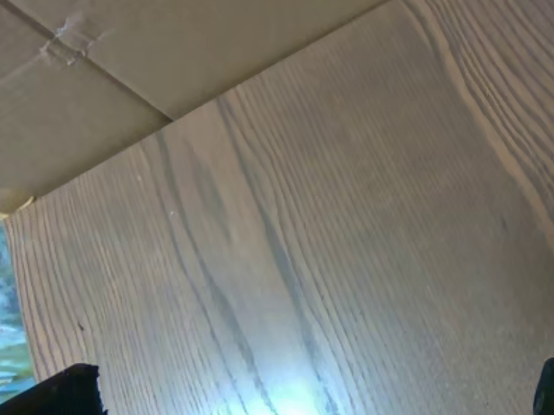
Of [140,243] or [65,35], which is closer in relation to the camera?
[65,35]

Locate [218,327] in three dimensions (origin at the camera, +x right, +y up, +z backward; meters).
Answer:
(-0.048, -0.099, -0.378)

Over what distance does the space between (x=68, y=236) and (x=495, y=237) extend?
1.265 ft

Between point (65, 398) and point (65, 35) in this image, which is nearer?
point (65, 398)

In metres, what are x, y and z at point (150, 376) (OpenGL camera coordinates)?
(-0.106, -0.143, -0.387)

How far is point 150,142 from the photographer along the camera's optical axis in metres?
0.45

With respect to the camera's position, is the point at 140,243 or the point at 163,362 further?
the point at 140,243

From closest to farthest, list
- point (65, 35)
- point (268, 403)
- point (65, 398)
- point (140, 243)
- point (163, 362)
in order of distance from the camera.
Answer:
point (65, 398) → point (65, 35) → point (268, 403) → point (163, 362) → point (140, 243)

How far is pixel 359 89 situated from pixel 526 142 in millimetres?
141

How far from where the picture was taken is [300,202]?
1.254ft

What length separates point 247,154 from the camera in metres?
0.41

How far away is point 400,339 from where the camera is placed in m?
0.33

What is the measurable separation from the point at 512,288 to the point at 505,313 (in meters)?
0.02

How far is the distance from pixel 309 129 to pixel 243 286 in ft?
0.48

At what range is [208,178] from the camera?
418 millimetres

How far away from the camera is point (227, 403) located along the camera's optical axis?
0.36 m

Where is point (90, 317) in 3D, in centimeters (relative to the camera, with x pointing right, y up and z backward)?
(-16.9, -10.0, -42.2)

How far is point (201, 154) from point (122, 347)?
184 mm

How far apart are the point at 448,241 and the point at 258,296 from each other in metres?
0.16

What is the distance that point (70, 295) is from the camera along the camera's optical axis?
1.427ft

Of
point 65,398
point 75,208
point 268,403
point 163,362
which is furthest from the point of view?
point 75,208

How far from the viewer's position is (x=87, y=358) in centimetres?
41.2

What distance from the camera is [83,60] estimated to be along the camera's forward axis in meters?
0.35
